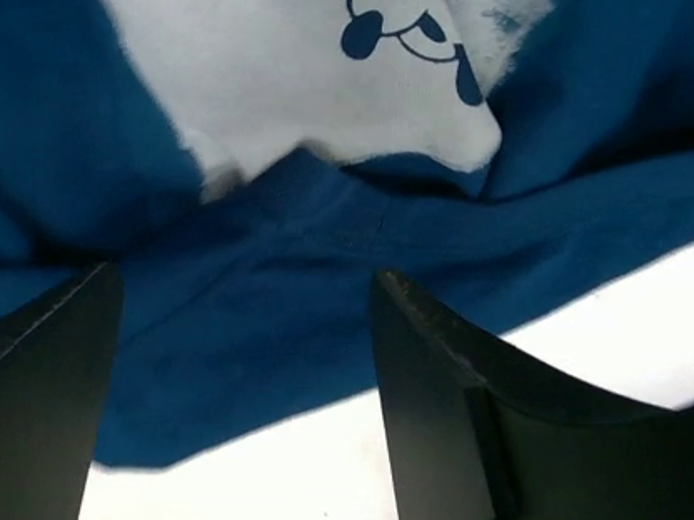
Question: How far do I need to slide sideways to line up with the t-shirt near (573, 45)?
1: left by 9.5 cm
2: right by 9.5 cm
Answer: 2: right by 9.5 cm

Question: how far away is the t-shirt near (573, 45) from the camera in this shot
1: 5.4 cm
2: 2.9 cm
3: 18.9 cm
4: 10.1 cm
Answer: 3: 18.9 cm

